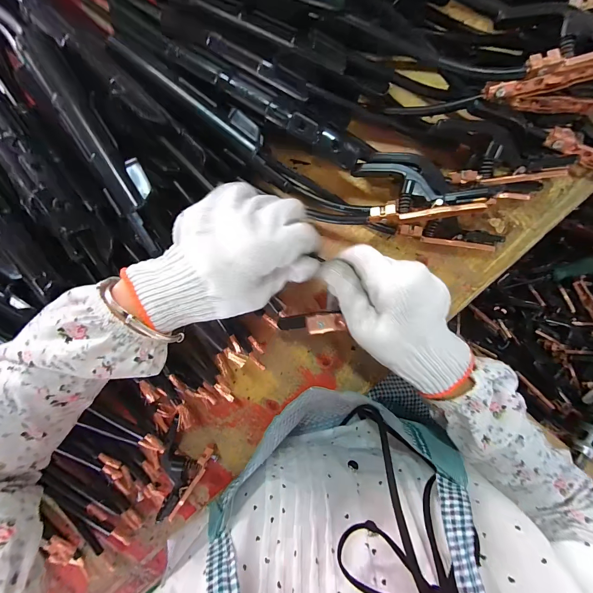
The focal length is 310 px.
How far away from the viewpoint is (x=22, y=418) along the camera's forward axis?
7.68 inches

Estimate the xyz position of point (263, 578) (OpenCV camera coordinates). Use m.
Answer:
(-0.021, 0.180, 0.195)

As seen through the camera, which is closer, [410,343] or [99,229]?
[410,343]

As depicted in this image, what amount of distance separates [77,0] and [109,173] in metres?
0.23

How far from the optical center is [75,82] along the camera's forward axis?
0.789 feet

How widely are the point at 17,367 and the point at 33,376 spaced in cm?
1.3

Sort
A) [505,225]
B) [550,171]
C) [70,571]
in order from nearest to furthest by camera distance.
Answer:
[550,171] → [505,225] → [70,571]

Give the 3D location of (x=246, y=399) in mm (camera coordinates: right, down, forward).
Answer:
(-57, 116, 345)

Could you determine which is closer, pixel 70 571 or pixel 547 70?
pixel 547 70

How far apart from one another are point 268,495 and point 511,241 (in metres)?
0.33

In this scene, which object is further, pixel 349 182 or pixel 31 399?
pixel 349 182

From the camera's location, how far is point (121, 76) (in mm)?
254

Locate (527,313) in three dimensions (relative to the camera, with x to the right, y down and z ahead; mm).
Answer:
(382, 27, 505)

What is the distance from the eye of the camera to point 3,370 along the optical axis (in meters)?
0.20

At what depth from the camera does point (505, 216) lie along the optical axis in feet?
1.03

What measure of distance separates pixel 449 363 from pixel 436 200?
0.450 feet

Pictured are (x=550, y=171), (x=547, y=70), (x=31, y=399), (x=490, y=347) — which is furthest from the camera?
(x=490, y=347)

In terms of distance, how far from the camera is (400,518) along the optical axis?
0.19 meters

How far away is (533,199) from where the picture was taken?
31.1cm

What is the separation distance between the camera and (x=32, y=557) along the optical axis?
188mm

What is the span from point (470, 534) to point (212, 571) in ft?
0.51

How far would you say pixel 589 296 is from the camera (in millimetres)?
473

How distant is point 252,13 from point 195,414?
39.4 cm
